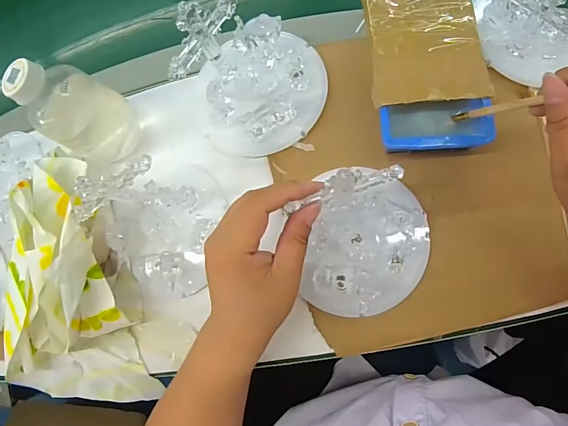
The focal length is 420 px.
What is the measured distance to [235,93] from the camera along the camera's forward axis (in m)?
0.386

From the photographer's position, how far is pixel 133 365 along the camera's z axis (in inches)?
14.79

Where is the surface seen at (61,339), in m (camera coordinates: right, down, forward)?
(-0.200, 0.103, 0.314)

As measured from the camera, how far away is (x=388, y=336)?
353 mm

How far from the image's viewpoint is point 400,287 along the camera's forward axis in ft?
1.136

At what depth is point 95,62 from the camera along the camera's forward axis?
447 millimetres

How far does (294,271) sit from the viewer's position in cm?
28.0

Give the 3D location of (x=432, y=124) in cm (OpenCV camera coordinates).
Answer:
(12.7, -8.0, 34.0)

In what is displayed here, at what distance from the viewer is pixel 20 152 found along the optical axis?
42.1 cm

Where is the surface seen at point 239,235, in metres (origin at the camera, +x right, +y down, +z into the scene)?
(-0.029, 0.014, 0.264)

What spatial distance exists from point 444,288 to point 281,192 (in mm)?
186

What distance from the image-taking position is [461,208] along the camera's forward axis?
352 mm

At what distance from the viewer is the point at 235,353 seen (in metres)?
0.286
